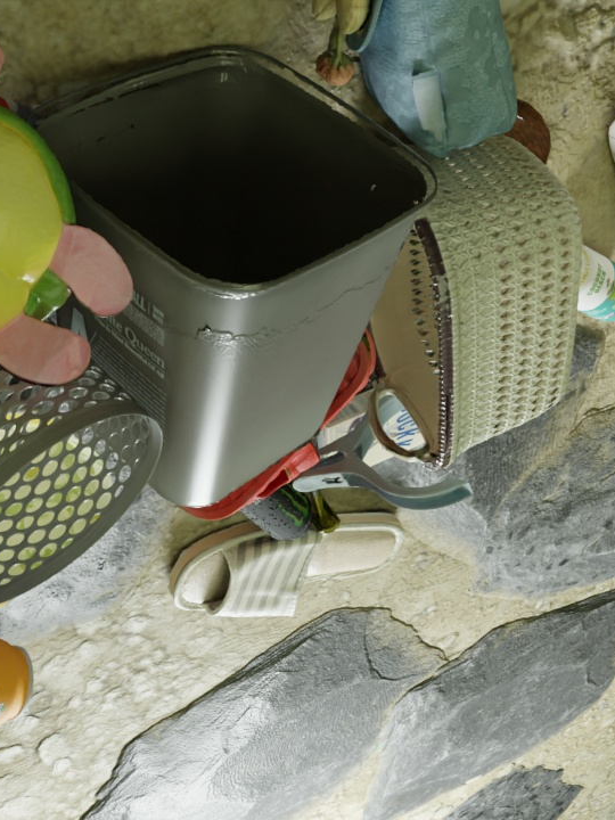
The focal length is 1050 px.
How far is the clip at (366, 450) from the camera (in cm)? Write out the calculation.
Opposite edges: (292, 484), (468, 484)
True size across the line of sight ≈ 15.8 cm
Size in pixels = 468 - 292 = 176 px
Distance = focal length · true size / size in pixels = 1050 · 15.8 / 176 = 94.3 cm
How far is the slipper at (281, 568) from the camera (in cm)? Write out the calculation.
Opposite edges: (170, 574), (395, 555)
True size across the line of sight ≈ 23.2 cm
Size in pixels = √((395 - 170)² + (574 - 555)²) = 226 px
Distance = focal length · true size / size in pixels = 1050 · 23.2 / 226 = 107.8 cm
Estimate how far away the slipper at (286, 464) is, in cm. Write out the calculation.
Opposite edges: (193, 517), (374, 342)
True size across the line of sight ≈ 20.3 cm
Size in pixels = √((374 - 193)² + (517 - 342)²) = 252 px
Distance = focal length · true size / size in pixels = 1050 · 20.3 / 252 = 84.6 cm
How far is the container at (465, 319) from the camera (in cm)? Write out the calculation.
Opposite edges: (480, 143), (450, 463)
True size across the line of sight ≈ 24.3 cm
Size in pixels = √((480 - 450)² + (463 - 143)²) = 321 px
Distance = focal length · true size / size in pixels = 1050 · 24.3 / 321 = 79.5 cm
